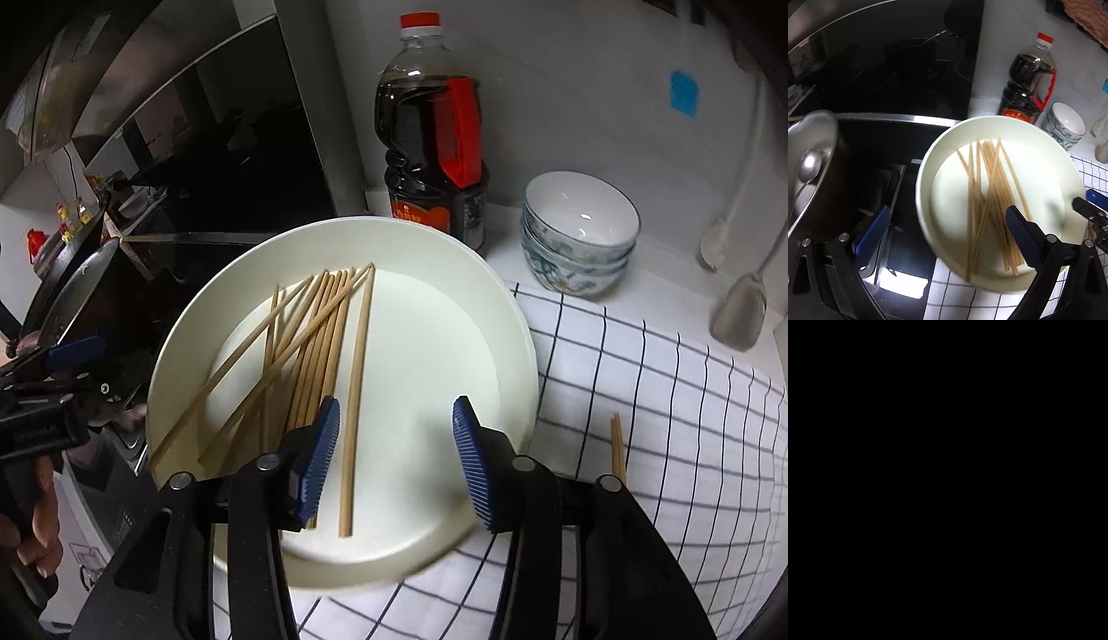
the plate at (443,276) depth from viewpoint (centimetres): 25
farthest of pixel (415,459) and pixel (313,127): pixel (313,127)
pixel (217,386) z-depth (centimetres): 25
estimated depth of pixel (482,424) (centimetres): 20
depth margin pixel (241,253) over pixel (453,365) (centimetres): 17
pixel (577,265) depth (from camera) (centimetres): 22
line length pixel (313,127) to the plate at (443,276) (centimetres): 20
